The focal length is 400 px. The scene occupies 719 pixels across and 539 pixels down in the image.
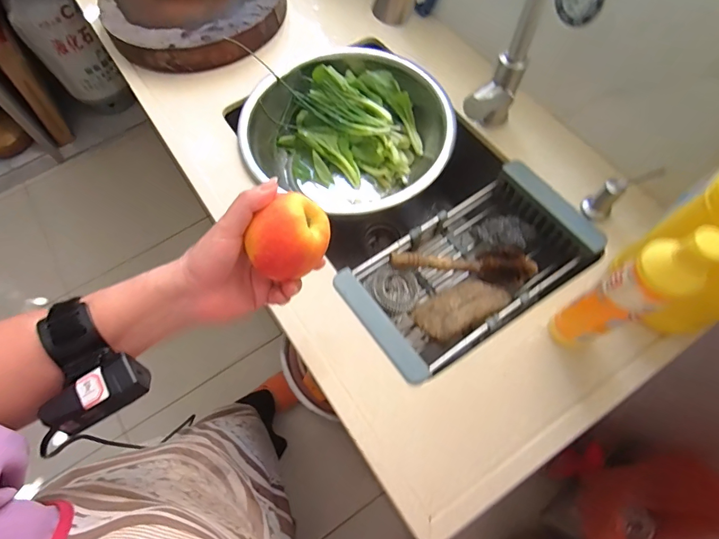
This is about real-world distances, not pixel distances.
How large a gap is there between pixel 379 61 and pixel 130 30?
47.9 centimetres

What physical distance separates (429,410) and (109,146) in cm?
186.8

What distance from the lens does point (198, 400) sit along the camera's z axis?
4.147 ft

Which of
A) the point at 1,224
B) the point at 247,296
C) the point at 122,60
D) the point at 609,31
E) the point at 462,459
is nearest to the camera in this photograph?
the point at 247,296

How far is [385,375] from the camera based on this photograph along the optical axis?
1.729 feet

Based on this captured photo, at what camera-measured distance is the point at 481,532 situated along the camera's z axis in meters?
1.22

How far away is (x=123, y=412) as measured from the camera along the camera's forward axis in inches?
46.43

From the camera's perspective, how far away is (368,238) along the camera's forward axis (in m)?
0.90

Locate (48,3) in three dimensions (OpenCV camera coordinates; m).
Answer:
(-1.069, -0.906, 1.322)

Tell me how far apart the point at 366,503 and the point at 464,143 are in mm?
1028

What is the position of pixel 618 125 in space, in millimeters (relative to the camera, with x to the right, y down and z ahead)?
(402, -224, 668)

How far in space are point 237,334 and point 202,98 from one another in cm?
77.8

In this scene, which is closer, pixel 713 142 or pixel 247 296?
pixel 247 296

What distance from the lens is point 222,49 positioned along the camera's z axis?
0.76 meters

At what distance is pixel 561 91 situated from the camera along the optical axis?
0.72 meters

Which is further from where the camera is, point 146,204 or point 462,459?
point 146,204

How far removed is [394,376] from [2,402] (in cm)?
40.4

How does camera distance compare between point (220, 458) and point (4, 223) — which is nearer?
point (220, 458)

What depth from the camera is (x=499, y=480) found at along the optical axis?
0.47 m

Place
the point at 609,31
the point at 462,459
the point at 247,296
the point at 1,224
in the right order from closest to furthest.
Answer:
the point at 247,296 < the point at 462,459 < the point at 609,31 < the point at 1,224

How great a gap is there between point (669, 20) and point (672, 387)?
70.4cm

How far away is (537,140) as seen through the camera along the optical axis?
0.71 m

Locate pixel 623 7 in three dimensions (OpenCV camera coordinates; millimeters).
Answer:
(377, -376, 626)
